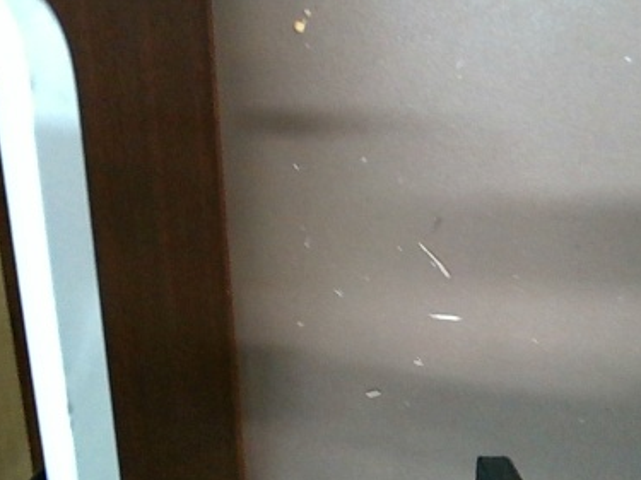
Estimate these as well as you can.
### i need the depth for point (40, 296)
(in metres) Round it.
About 0.12 metres.

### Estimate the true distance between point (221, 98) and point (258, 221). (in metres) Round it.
Roughly 0.05 metres in a straight line.

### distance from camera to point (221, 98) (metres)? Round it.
It's about 0.27 metres away.

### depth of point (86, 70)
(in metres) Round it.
Roughly 0.18 metres from the viewpoint.

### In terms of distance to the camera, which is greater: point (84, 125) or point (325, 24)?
Point (325, 24) is the more distant one.

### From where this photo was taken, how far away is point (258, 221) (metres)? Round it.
Roughly 0.28 metres from the viewpoint.

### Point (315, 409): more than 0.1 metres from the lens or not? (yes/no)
yes

